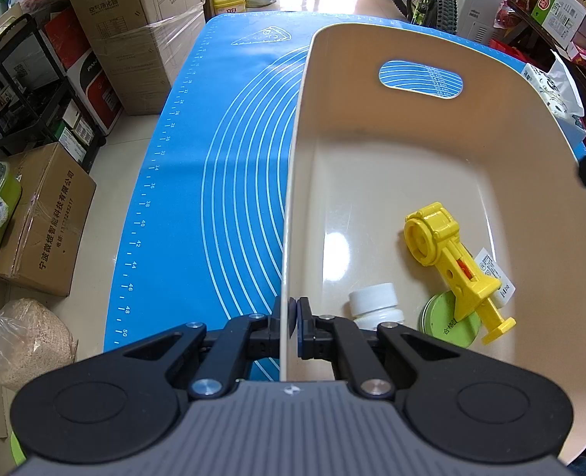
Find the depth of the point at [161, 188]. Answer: Approximately 0.251m.
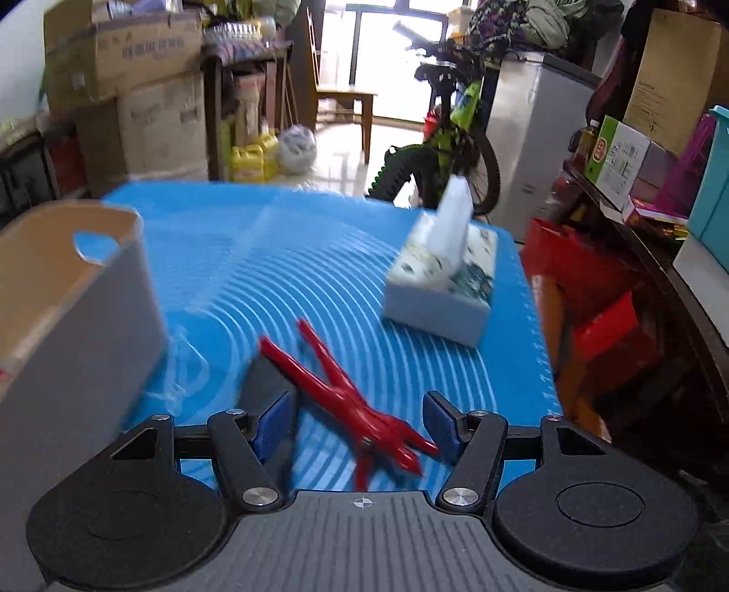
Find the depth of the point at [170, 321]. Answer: Approximately 0.283m.
